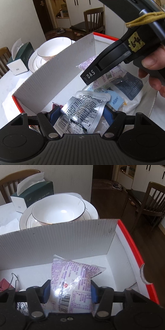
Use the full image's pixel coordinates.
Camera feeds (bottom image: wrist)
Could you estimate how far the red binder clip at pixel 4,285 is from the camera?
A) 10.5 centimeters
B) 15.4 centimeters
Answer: B) 15.4 centimeters
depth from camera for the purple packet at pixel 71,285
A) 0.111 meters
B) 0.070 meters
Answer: A) 0.111 meters
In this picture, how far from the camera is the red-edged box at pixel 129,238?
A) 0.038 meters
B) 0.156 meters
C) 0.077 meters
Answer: B) 0.156 meters
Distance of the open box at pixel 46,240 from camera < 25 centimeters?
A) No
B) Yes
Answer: B) Yes
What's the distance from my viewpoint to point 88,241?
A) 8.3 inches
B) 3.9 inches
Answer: A) 8.3 inches
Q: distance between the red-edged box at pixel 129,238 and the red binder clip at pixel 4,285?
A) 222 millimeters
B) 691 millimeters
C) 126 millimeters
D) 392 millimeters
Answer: A) 222 millimeters
